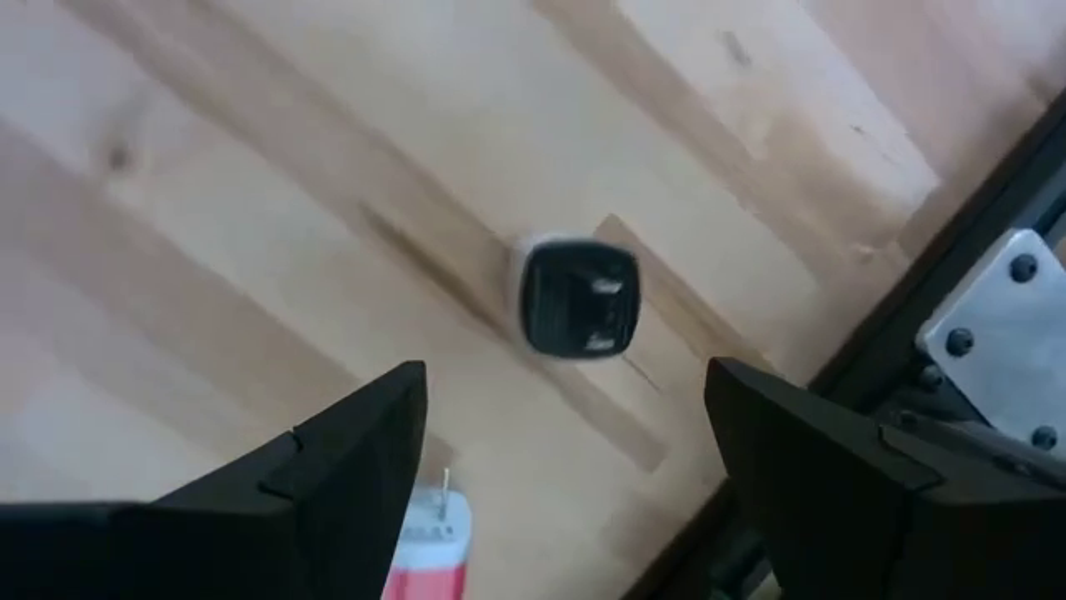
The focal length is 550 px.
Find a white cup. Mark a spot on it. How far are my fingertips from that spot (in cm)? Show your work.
Where the fingertips would meet: pixel (583, 390), depth ≈ 10.9 cm
White cup: pixel (575, 297), depth ≈ 13.3 cm
Ahead = object depth - fingertip depth = 13.3 - 10.9 = 2.4 cm
Right of the fingertips ≈ 0.1 cm
Down from the fingertips ≈ -1.8 cm
Distance = sqrt(ahead^2 + right^2 + down^2) = sqrt(2.4^2 + 0.1^2 + (-1.8)^2) = 3.0 cm
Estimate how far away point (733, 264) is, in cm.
17.5
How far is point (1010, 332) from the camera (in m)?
0.167
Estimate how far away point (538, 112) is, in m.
0.156
